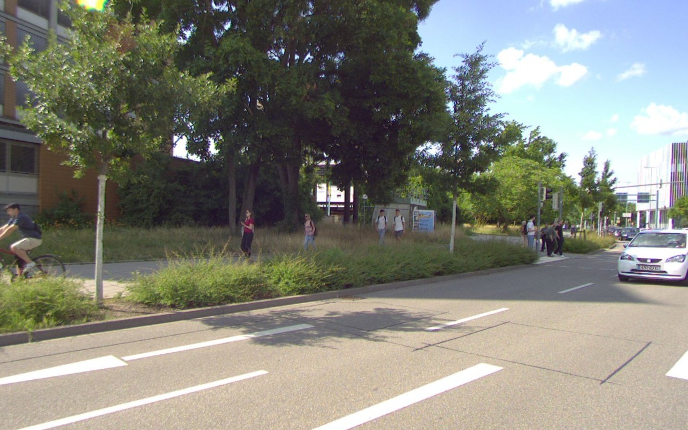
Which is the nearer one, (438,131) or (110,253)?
(110,253)

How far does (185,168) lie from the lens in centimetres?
2995

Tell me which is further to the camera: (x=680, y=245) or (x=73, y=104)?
(x=680, y=245)

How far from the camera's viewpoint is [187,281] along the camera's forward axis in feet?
26.5

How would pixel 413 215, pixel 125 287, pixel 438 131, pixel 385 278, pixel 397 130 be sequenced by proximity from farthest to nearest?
pixel 413 215 > pixel 397 130 > pixel 438 131 > pixel 385 278 > pixel 125 287

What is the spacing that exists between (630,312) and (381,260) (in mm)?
5196

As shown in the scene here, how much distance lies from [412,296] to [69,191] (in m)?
20.2

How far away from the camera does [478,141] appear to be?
16.7 m

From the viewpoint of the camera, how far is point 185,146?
1794 cm

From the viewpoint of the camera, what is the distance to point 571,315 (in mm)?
8576

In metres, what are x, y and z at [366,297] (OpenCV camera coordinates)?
(0.45, 1.69, 10.25)

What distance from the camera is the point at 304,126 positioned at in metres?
20.2

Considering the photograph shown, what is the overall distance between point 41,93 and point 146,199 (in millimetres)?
20755

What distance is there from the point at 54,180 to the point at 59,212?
225 centimetres

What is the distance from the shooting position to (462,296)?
418 inches

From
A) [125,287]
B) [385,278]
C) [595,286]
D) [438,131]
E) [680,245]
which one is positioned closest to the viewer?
[125,287]

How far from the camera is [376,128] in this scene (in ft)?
70.3

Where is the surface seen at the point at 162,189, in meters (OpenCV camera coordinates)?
(-10.02, -1.34, 25.56)

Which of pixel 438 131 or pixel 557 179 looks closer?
pixel 438 131

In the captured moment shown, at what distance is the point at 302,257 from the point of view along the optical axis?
10622 mm

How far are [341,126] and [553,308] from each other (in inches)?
438

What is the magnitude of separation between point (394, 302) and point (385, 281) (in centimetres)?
242

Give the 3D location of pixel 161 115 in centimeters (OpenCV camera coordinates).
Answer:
(-289, -152, 738)
